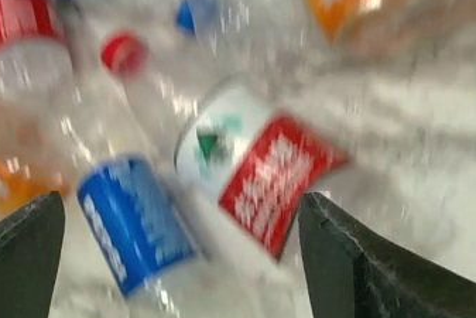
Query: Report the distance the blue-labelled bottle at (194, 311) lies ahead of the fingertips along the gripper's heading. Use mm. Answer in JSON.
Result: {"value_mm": 61}
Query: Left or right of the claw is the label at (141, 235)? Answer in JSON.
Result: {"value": "left"}
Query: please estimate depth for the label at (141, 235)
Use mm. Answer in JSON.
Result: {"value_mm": 321}
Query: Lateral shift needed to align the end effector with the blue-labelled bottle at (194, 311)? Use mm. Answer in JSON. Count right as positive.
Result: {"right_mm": 2}
